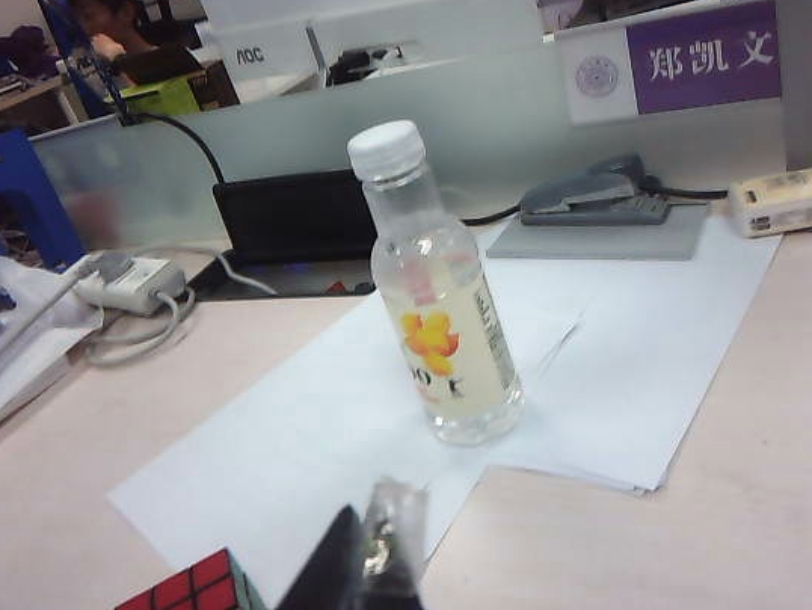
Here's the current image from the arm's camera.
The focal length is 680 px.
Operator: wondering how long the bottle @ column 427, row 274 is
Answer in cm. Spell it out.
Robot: twenty centimetres
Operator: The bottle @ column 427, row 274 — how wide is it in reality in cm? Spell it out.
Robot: six centimetres
